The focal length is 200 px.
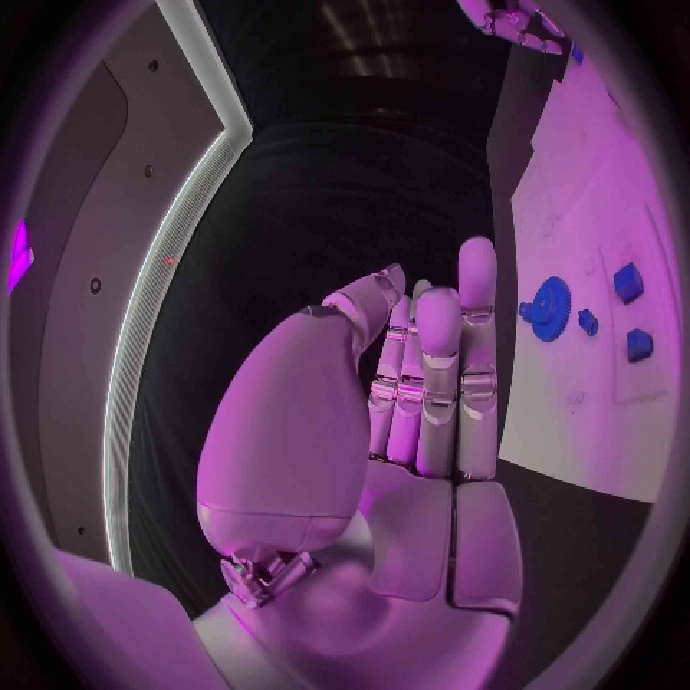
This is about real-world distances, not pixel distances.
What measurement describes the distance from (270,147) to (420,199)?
130.4cm

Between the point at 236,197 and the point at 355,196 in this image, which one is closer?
the point at 355,196

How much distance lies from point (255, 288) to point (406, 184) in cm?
82.7

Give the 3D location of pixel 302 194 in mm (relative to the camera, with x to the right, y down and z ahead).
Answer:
(-249, -665, 928)

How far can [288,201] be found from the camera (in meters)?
0.939

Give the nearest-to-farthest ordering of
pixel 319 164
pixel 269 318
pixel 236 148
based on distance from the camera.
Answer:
pixel 269 318
pixel 319 164
pixel 236 148

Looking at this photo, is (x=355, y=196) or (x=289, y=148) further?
(x=289, y=148)

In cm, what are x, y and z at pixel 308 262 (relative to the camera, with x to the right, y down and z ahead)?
(-17.1, -29.1, 80.0)

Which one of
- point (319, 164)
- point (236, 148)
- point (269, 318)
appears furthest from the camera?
point (236, 148)

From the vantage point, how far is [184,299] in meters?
0.966

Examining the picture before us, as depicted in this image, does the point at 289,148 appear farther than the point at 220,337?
Yes

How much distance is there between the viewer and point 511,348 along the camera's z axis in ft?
0.841

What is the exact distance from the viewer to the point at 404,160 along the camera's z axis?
2.776 ft

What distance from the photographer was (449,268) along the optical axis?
0.672m

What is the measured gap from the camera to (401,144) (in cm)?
87.9

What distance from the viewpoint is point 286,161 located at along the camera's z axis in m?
1.072

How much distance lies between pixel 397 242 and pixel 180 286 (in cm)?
137.5

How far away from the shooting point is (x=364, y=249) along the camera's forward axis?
2.494 ft

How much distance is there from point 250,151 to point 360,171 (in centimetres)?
121.8

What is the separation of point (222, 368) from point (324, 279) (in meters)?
0.558

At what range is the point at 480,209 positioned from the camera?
27.41 inches

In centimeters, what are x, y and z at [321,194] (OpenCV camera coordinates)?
(-14.0, -63.5, 89.6)

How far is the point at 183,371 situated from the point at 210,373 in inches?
9.92
